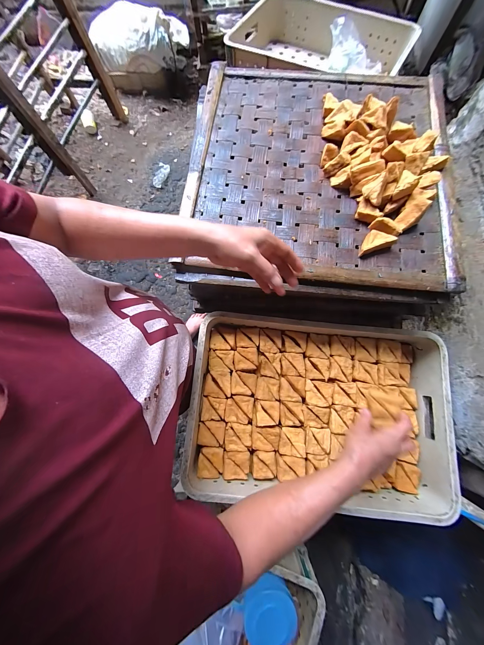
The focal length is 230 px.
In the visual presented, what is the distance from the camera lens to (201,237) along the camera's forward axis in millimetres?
317

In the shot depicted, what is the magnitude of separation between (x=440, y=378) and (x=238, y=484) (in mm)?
545

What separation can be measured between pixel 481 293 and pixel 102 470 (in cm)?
81.2

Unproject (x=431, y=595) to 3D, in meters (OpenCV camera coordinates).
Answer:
(0.569, 0.819, 0.680)

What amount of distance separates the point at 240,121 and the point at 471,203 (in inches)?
25.89

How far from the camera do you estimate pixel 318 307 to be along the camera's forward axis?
0.590 m

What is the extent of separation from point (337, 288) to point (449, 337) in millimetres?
373

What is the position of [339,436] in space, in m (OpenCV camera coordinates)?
(0.240, 0.282, 0.559)

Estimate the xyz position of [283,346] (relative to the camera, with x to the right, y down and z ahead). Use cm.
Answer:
(11.4, 6.7, 62.0)

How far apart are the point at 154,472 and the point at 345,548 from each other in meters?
1.065

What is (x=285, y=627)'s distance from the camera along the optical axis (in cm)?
43.8

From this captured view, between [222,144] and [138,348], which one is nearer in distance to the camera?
[138,348]

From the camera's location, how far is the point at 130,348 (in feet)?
0.888

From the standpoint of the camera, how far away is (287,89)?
561mm

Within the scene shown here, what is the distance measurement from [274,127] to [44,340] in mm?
657

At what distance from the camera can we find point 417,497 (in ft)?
1.790

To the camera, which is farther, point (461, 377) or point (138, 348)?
point (461, 377)

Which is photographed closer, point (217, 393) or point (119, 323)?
point (119, 323)

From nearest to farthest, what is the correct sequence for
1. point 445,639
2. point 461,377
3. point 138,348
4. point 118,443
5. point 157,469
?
point 118,443 < point 157,469 < point 138,348 < point 461,377 < point 445,639

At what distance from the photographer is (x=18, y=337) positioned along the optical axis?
16.7cm

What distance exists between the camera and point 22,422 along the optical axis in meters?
0.141

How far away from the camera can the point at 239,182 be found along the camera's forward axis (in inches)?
21.02

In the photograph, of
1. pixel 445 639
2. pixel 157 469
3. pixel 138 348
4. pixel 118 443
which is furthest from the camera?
pixel 445 639
